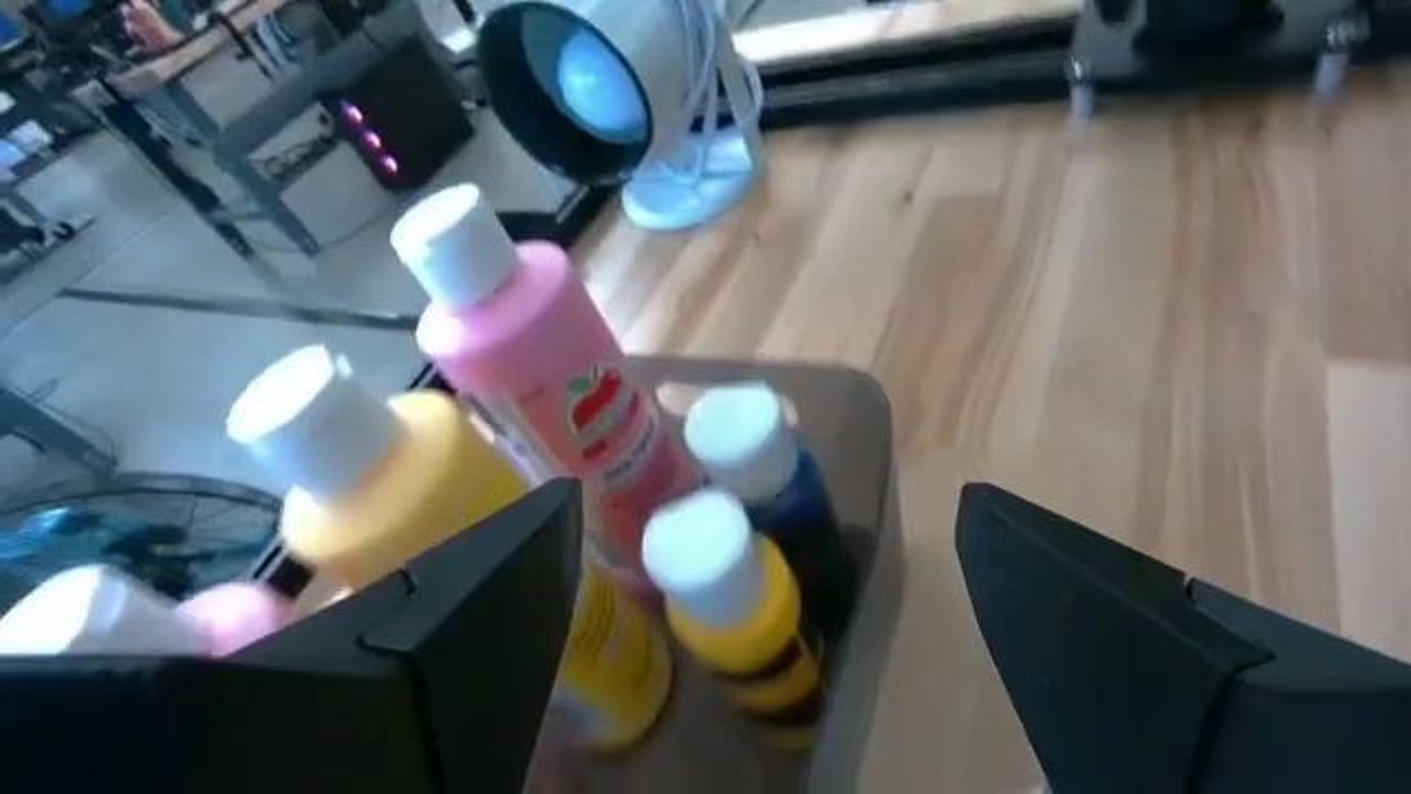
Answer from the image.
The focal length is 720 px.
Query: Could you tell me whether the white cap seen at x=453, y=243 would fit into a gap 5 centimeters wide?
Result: Yes
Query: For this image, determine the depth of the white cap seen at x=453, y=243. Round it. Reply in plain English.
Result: In this image, the depth of the white cap seen at x=453, y=243 is roughly 19 centimeters.
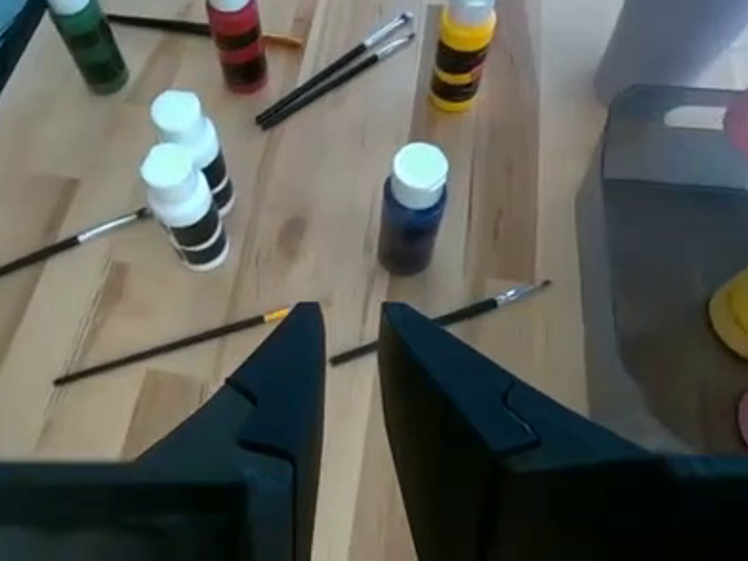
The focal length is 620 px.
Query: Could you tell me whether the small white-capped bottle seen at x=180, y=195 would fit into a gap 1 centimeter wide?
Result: No
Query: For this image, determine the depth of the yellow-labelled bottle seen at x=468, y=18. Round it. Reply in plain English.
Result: In this image, the depth of the yellow-labelled bottle seen at x=468, y=18 is roughly 36 centimeters.
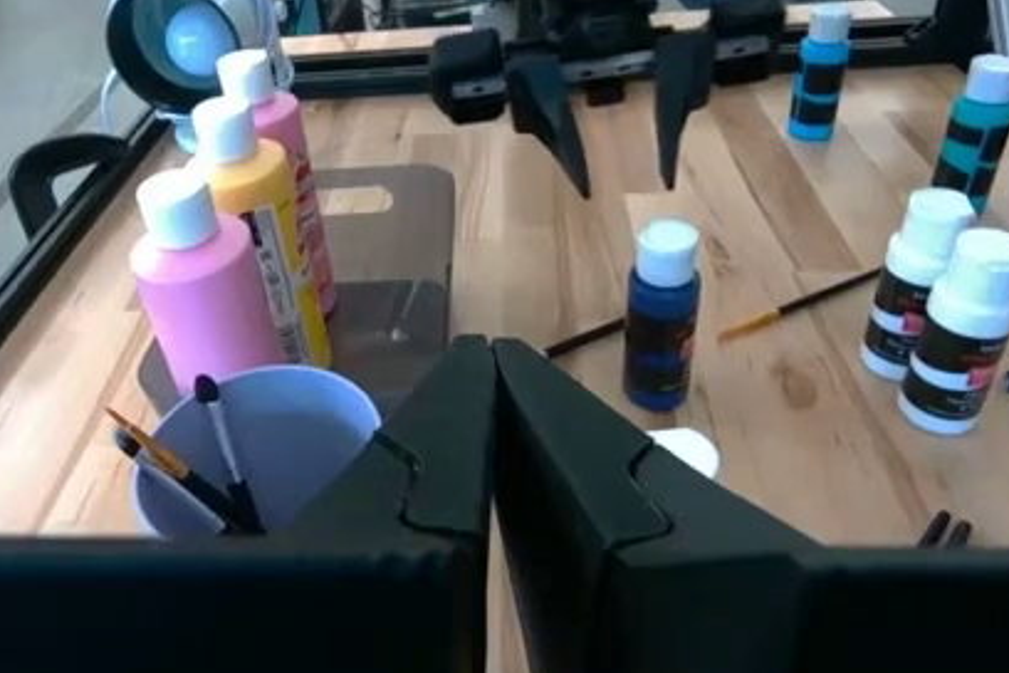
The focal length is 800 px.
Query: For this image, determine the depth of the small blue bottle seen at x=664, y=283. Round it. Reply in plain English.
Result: In this image, the depth of the small blue bottle seen at x=664, y=283 is roughly 37 centimeters.
